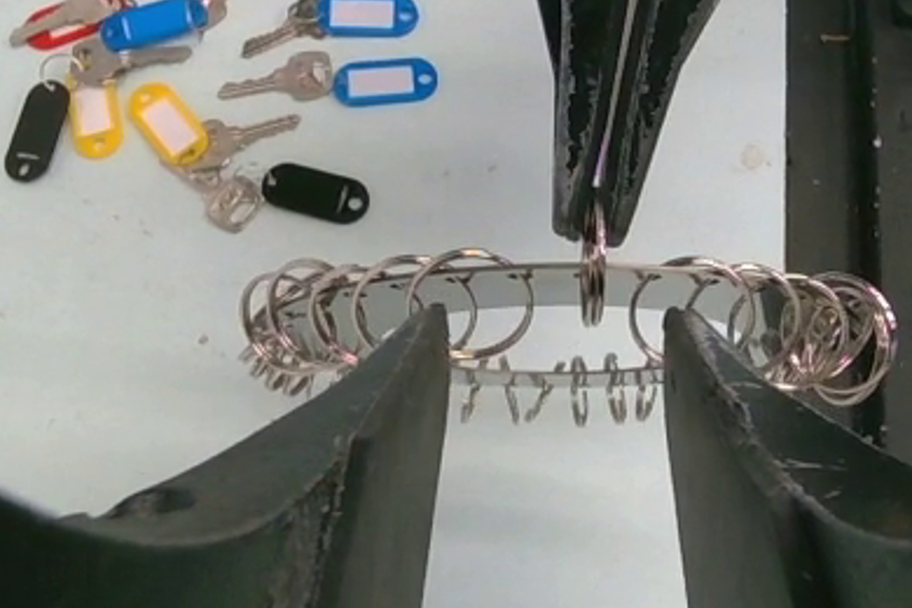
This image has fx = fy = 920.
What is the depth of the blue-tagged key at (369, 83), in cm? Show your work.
Physical size ≈ 4.9 cm
Edges: (332, 86), (437, 78)
Apparent size = √((437 - 332)² + (86 - 78)²) = 105 px
Distance from the camera = focal length × physical size / apparent size = 920 × 4.9 / 105 = 42.9 cm
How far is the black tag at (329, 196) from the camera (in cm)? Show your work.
Physical size ≈ 4.9 cm
Edges: (262, 179), (369, 207)
Apparent size = √((369 - 262)² + (207 - 179)²) = 111 px
Distance from the camera = focal length × physical size / apparent size = 920 × 4.9 / 111 = 40.6 cm
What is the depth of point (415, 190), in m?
0.410
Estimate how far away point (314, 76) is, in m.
0.427
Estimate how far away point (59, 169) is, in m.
0.407
